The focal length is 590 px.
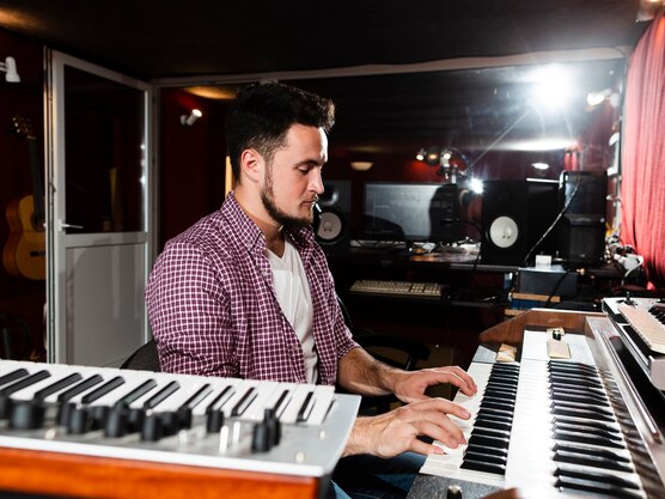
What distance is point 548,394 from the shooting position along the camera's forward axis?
1.19 metres

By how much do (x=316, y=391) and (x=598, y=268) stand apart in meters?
2.56

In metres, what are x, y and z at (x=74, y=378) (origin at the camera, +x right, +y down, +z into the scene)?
(-0.31, 0.16, 0.70)

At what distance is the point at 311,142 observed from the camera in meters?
1.56

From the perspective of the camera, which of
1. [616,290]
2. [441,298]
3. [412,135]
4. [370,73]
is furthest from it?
[412,135]

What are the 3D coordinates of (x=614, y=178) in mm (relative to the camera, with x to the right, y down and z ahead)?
(1915, -480, 4004)

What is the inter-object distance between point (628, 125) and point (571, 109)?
103 centimetres

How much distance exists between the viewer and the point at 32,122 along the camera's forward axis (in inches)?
165

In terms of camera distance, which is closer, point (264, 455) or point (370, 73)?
point (264, 455)

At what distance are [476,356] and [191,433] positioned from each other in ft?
3.86

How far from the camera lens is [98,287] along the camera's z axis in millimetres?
4396

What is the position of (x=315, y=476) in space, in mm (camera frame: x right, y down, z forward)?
(-15, 191, 492)

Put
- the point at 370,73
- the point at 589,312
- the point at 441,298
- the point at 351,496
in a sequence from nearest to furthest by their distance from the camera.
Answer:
the point at 351,496
the point at 589,312
the point at 441,298
the point at 370,73

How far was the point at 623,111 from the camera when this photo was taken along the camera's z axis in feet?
12.7

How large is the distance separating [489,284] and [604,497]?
11.2 ft

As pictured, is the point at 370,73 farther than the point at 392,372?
Yes

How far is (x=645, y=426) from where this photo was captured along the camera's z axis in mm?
867

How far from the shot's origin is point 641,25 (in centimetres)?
335

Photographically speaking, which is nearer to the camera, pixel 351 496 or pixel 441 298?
pixel 351 496

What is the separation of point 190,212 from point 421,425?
4828 mm

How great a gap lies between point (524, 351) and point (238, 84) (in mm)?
3939

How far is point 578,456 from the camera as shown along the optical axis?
0.87m

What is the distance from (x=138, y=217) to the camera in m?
5.01
